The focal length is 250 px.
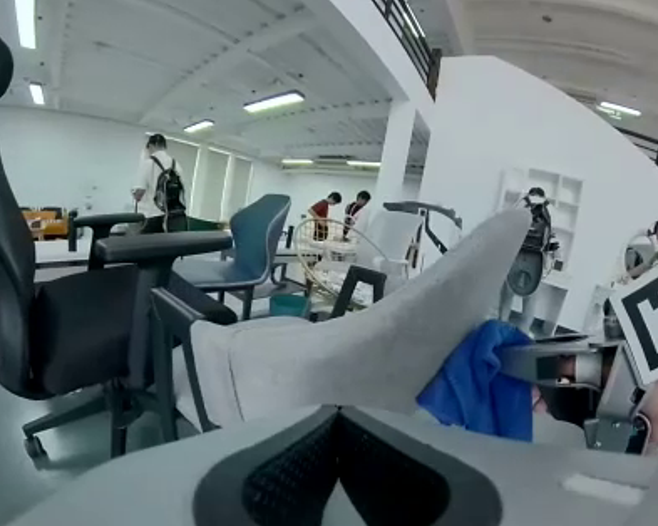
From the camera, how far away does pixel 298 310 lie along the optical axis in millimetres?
1174

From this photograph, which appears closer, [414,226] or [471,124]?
[414,226]

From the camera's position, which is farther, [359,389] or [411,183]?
[411,183]

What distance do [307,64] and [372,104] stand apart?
1170 millimetres

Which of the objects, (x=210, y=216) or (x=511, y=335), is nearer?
(x=511, y=335)

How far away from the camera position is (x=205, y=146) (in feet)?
16.562

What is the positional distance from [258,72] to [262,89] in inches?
19.48

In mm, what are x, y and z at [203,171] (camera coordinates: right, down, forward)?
(-2748, -2045, 5150)

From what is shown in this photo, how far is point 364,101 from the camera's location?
3.392 m

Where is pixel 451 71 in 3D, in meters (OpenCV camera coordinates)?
(1.811, -2.924, 3.143)

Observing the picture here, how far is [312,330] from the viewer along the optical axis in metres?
0.185

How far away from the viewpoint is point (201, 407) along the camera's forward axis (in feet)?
0.745

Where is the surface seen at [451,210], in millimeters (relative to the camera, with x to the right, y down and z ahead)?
(1151, -513, 2255)

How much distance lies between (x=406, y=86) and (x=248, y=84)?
7.243ft

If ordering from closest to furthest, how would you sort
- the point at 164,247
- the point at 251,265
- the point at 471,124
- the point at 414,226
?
the point at 164,247, the point at 251,265, the point at 414,226, the point at 471,124

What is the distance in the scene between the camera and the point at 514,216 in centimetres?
19.4

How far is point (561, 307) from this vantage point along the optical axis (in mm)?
2359

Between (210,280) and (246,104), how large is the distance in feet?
11.537

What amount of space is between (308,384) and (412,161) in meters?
6.032

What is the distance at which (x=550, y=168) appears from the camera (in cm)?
246.1

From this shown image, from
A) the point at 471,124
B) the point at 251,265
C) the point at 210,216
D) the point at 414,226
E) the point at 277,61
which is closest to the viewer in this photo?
the point at 251,265

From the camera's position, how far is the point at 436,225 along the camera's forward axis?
2.236 meters

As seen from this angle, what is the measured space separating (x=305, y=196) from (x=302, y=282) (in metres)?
3.963
